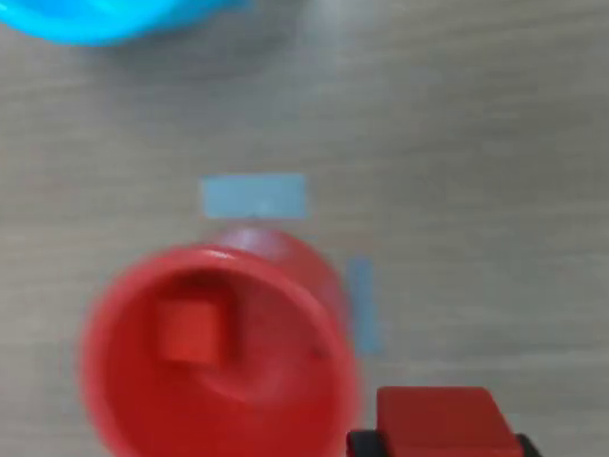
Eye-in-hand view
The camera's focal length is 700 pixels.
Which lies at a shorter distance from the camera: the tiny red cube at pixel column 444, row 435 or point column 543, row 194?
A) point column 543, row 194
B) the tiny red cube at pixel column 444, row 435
B
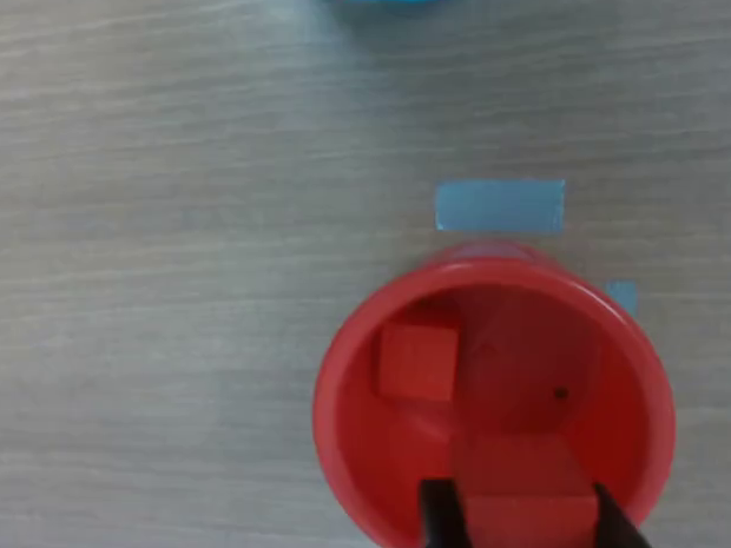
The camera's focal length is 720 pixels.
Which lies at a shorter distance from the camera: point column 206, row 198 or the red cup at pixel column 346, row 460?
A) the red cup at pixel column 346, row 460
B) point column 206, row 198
A
